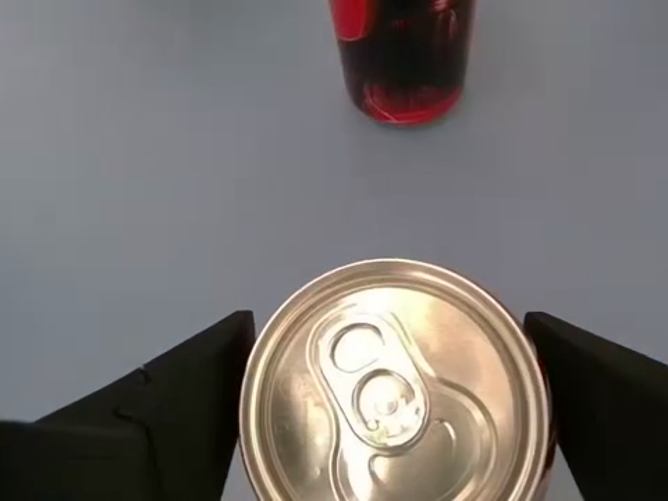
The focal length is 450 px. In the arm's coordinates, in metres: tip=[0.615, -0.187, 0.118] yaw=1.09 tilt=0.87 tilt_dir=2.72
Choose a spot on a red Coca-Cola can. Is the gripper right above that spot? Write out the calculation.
Red Coca-Cola can: at (394, 383)
Going straight down, the gripper lands at: (391, 332)
Gap right in the image ≈ 0.000 m
Gap up in the image ≈ -0.017 m
Image right, in the arm's axes = (cos(yaw), sin(yaw)) = (cos(1.09), sin(1.09)) = (0.462, 0.887)
Image up, in the arm's axes = (-sin(yaw), cos(yaw)) = (-0.887, 0.462)
Move = gap right × image right + gap up × image up = 0.000 × (0.462, 0.887) + (-0.017) × (-0.887, 0.462) = (0.015, -0.008) m
Target = tip + move = (0.615, -0.187) + (0.015, -0.008) = (0.630, -0.195) m
Length of the move = √(0.015² + (-0.008)²) = 0.017 m
Lined up (within 0.02 m)? 0.017 < 0.02, so yes
